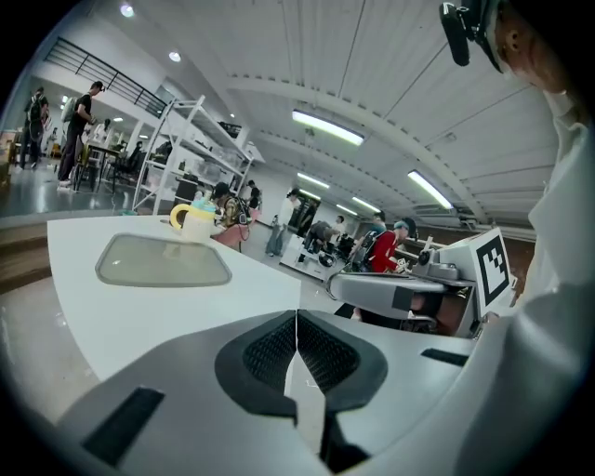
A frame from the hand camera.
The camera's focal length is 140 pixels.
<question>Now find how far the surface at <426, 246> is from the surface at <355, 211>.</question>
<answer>about 2.48 m</answer>
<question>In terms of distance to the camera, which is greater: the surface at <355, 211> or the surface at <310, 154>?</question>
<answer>the surface at <355, 211></answer>
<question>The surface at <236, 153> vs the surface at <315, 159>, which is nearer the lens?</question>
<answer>the surface at <236, 153></answer>
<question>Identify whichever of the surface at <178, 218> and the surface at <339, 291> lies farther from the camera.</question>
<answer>the surface at <178, 218></answer>
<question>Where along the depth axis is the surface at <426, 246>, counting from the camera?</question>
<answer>about 2.64 m</answer>
